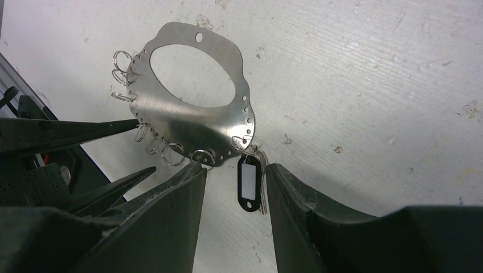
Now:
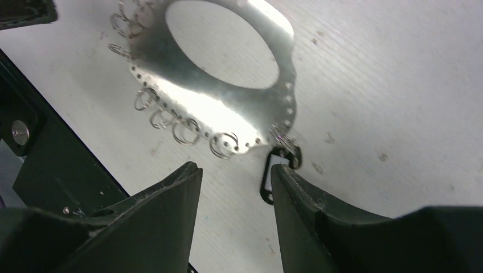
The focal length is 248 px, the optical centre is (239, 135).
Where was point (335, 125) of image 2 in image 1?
[289, 127]
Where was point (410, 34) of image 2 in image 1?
[334, 30]
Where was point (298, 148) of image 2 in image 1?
[263, 153]
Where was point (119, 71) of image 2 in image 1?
[124, 113]
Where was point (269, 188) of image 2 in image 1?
[246, 196]
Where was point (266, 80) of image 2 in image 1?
[226, 97]
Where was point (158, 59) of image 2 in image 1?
[148, 97]
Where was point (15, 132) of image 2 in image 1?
[61, 175]
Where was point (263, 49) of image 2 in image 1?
[221, 72]
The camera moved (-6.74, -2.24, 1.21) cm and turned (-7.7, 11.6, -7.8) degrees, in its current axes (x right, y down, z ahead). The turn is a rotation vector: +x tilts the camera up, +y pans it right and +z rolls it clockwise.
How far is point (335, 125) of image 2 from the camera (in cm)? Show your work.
Match in image 1: (289, 127)
Lens distortion: small
With the camera's turn undone = (289, 127) rotated by (7.7, -11.6, 7.8) degrees = (241, 97)
Shift in x = 241 - 335 = -94 px
Pixels from centre = 241 - 239 = 2 px
Depth = (focal length · move right - pixels from centre · move ahead) / shift = (248 · (-6.74) - 2 · 1.21) / (-94) = (-1671.52 - 2.42) / (-94) = -1673.94 / (-94) = 17.8 cm
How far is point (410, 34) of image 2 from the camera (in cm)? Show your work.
Match in image 1: (334, 30)
Lens distortion: small
With the camera's turn undone = (334, 30) rotated by (7.7, -11.6, 7.8) degrees = (299, 7)
Shift in x = 299 - 410 = -111 px
Pixels from centre = 299 - 239 = 60 px
Depth = (focal length · move right - pixels from centre · move ahead) / shift = (248 · (-6.74) - 60 · 1.21) / (-111) = (-1671.52 - 72.6) / (-111) = -1744.12 / (-111) = 15.7 cm
